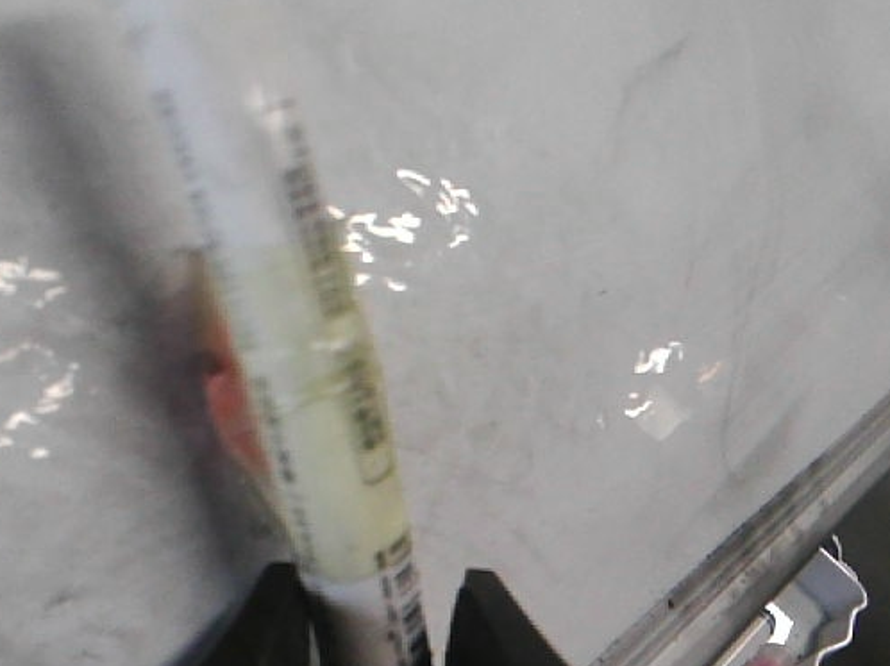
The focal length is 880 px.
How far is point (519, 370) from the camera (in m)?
0.16
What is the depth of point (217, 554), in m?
0.12
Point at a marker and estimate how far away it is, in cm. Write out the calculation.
Position in the image: (279, 272)
Opposite edges: (247, 391), (374, 353)
Apparent size = sqrt((374 - 247)**2 + (391 - 353)**2) = 133 px
Real size ~ 1.5 cm
Depth = focal length * real size / apparent size = 880 * 1.5 / 133 = 9.9 cm
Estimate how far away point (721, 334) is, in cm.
21.2
